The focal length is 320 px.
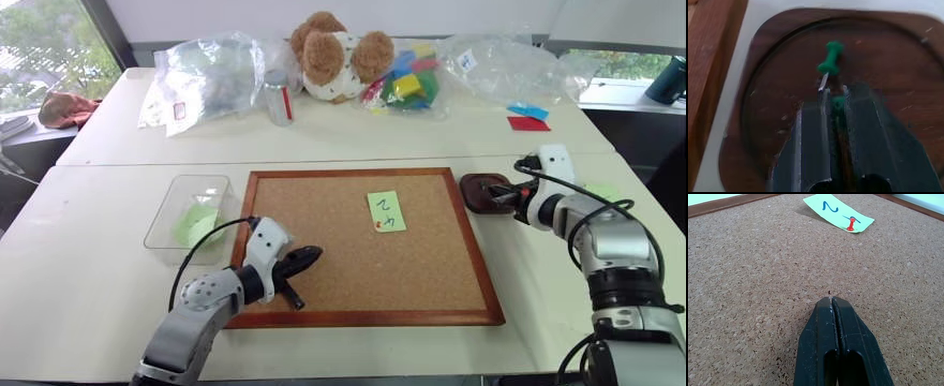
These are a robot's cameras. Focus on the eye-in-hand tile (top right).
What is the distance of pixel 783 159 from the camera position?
0.236ft

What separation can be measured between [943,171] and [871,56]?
4.8cm

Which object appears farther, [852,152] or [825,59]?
[825,59]

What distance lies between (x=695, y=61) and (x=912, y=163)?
93 millimetres

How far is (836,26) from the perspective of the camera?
131mm

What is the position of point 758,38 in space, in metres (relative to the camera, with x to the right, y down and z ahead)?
(-0.023, -0.023, 0.128)

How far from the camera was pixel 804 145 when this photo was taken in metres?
0.07

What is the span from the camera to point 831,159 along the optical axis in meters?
0.07

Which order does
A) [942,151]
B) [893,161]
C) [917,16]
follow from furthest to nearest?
[917,16] → [942,151] → [893,161]

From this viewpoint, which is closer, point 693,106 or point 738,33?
point 693,106

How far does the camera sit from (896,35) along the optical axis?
12.8 cm

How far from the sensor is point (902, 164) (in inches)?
2.60

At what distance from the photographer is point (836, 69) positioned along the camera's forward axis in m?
0.12

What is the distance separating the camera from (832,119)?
0.08m

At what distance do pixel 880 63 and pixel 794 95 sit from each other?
3.5cm

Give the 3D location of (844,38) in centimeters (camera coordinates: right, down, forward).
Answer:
(1.1, -2.3, 12.8)

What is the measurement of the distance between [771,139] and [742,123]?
0.040 feet

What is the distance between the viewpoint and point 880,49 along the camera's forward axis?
125 mm

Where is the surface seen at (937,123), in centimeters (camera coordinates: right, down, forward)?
(4.2, 0.9, 11.3)

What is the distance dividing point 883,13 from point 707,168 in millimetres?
92

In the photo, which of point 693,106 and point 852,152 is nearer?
point 852,152

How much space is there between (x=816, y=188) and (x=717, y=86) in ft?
0.25

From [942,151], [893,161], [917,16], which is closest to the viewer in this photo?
[893,161]
